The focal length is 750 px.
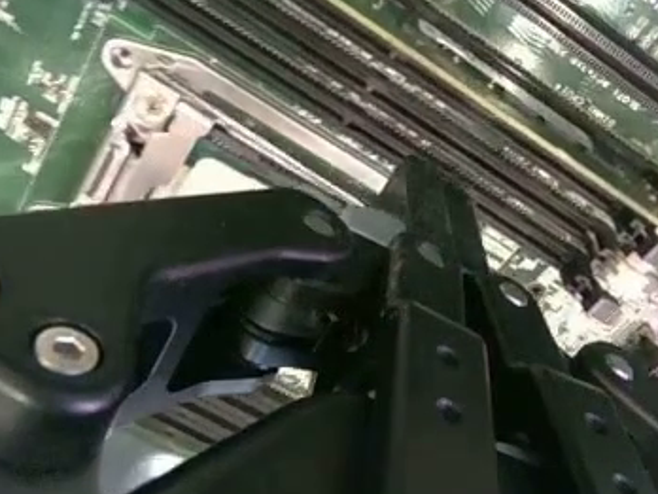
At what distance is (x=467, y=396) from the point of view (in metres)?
0.086

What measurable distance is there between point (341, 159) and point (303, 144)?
0.011m

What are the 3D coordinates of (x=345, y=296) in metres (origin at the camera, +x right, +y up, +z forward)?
(0.003, -0.007, 0.111)

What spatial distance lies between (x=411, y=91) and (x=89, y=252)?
115 millimetres

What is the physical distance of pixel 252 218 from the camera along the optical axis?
0.106 m

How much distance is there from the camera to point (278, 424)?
81mm

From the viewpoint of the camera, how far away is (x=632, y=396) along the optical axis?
10.7 cm

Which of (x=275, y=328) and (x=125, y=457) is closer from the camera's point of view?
(x=275, y=328)

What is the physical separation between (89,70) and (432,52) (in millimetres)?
86

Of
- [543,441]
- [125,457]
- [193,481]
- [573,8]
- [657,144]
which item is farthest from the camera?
[125,457]

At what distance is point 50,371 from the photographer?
0.069 meters

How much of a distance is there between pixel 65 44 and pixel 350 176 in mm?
78

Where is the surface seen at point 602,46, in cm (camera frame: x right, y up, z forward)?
(6.2, 4.5, 16.5)

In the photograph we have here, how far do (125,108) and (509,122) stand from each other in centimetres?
9.6

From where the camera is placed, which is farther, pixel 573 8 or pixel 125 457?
pixel 125 457

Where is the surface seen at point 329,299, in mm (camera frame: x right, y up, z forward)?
(0, -8, 110)

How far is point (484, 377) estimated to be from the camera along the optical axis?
92mm

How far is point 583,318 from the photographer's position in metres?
0.216

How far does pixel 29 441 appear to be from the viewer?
0.226ft

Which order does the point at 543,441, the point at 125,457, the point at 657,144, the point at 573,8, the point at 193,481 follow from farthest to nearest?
the point at 125,457
the point at 657,144
the point at 573,8
the point at 543,441
the point at 193,481

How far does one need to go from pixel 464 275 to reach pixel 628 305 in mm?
108

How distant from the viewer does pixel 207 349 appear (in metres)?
0.106

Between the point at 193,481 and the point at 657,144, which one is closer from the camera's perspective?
the point at 193,481
